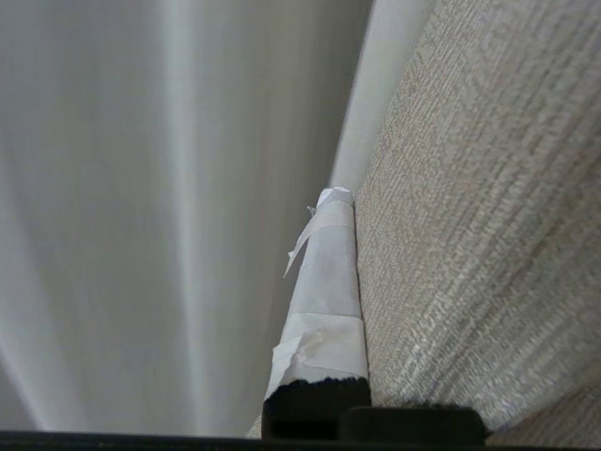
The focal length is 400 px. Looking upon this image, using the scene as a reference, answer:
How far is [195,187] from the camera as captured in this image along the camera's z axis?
0.300m

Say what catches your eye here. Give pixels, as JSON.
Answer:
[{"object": "woven panel", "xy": [534, 207]}]

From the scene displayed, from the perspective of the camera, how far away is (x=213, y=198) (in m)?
0.309

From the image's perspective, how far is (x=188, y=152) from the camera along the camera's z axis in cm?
28.3

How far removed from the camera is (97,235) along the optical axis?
1.012 feet

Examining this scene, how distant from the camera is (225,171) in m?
0.297

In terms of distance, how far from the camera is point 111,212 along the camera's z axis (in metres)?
0.300

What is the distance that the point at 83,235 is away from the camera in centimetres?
30.5
